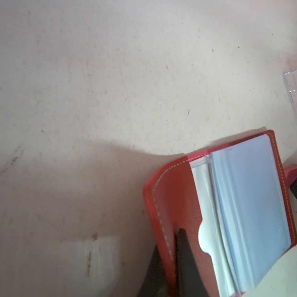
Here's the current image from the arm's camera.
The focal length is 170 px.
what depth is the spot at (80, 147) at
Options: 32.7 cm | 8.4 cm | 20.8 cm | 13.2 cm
8.4 cm
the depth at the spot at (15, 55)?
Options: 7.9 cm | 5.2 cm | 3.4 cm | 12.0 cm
7.9 cm
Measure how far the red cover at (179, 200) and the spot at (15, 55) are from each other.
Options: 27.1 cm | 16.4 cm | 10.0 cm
10.0 cm
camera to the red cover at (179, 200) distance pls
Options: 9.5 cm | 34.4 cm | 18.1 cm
9.5 cm
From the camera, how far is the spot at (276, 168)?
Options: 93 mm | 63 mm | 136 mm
136 mm
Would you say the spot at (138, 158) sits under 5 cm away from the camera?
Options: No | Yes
No
